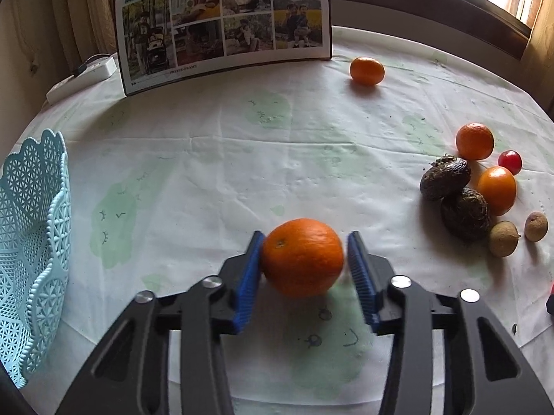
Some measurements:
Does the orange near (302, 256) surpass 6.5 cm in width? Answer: No
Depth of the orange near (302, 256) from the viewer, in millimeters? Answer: 93 mm
